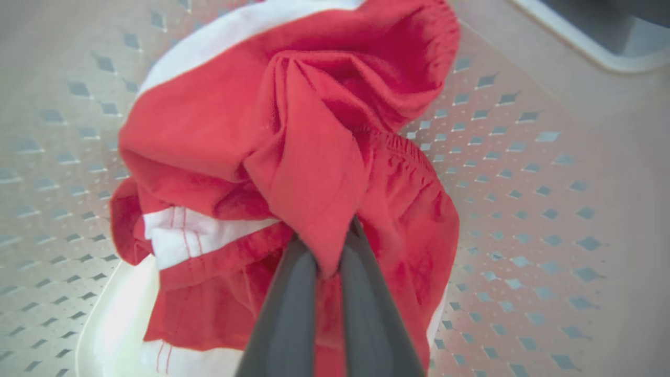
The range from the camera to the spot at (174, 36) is 10.4 cm.
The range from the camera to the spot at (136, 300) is 17.2 cm.
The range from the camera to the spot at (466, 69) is 11.1 cm.
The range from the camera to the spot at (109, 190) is 12.8 cm.
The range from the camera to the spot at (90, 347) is 15.4 cm.
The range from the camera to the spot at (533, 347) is 10.8 cm.
